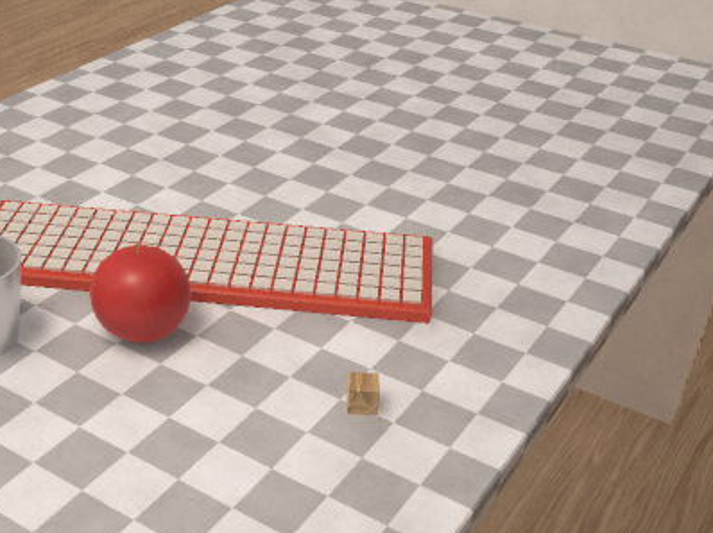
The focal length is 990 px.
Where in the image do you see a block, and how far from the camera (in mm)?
(362, 392), 746 mm

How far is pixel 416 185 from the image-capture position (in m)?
1.09

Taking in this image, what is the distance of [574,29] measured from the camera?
1.52m

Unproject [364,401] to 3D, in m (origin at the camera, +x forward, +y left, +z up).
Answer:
(0.751, -0.006, -0.104)

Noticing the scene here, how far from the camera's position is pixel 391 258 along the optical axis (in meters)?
0.92

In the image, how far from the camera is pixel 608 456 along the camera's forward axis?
1.65 metres

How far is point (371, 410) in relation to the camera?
756mm

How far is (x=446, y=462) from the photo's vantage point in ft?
2.36

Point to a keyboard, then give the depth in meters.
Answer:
(230,258), 0.904 meters

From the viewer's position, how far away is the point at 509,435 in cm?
75.0

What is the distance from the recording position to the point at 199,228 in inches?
37.41

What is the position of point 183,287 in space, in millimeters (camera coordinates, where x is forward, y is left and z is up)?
(795, 141, -17)
